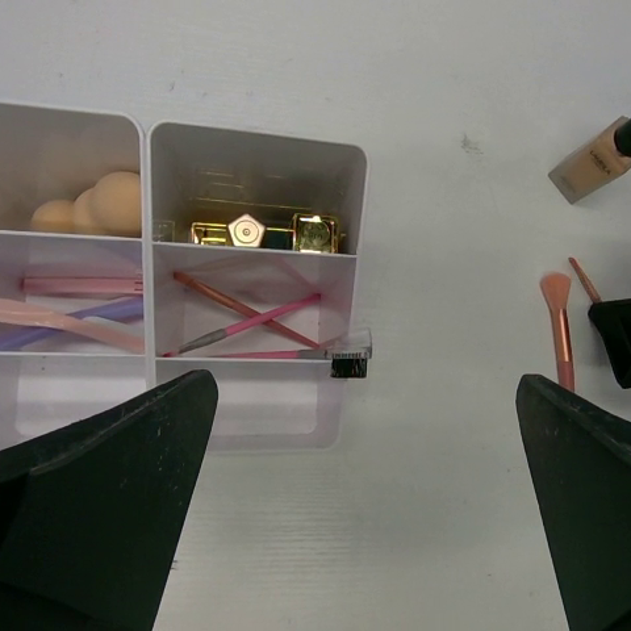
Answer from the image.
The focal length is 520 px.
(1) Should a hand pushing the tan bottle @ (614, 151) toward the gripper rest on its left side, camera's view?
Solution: no
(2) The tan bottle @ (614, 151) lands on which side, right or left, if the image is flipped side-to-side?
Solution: left
